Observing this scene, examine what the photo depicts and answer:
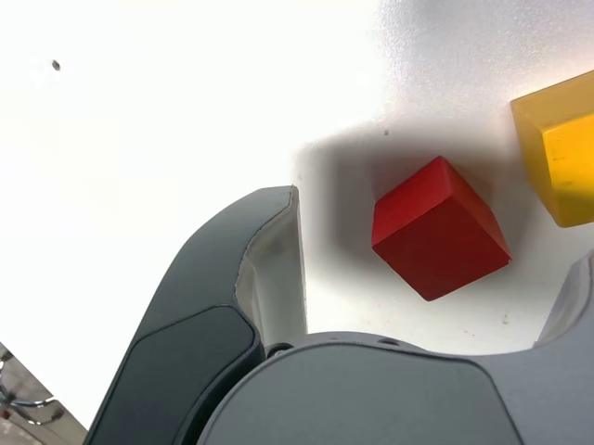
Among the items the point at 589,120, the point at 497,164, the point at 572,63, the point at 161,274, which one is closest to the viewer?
the point at 589,120

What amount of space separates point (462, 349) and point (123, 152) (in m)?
0.238

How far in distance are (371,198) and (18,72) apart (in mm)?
203

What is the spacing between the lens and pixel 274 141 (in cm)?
18.2

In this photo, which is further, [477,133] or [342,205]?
[342,205]

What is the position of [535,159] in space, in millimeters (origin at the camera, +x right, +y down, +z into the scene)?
(92, -24, 136)

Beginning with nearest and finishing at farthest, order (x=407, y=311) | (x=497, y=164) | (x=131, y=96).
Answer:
1. (x=497, y=164)
2. (x=131, y=96)
3. (x=407, y=311)

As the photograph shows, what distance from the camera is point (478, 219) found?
0.462 feet

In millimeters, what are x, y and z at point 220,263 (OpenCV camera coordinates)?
(-18, 10, 88)

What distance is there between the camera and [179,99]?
182mm

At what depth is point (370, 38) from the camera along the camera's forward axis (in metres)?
0.148

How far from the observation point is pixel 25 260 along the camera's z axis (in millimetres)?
285

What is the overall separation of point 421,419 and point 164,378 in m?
0.043

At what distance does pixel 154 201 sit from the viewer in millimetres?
221

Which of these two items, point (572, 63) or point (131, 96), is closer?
point (572, 63)

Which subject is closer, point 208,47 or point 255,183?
point 208,47

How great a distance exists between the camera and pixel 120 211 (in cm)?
23.2

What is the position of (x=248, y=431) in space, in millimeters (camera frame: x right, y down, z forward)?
(-7, 30, 52)

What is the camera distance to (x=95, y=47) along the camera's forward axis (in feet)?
0.582

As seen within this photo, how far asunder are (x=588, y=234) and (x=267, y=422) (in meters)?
0.186

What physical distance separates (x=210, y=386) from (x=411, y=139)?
0.141 meters

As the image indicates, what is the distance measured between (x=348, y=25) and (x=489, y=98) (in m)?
0.066

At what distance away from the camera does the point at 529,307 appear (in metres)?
0.199
